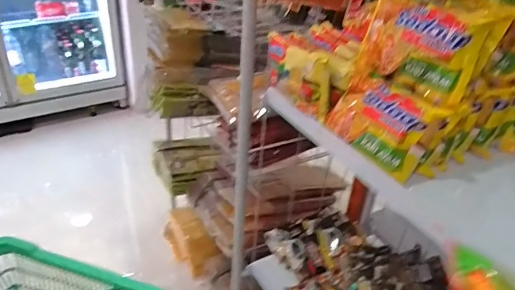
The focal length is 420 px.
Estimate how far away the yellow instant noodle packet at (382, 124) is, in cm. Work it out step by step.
Edge pixels: (354, 86), (435, 148)
Real size ≈ 12.3 cm
Size in pixels = sqrt((435 - 354)^2 + (148 - 86)^2) = 102 px
Depth = focal length * real size / size in pixels = 420 * 12.3 / 102 = 50.6 cm
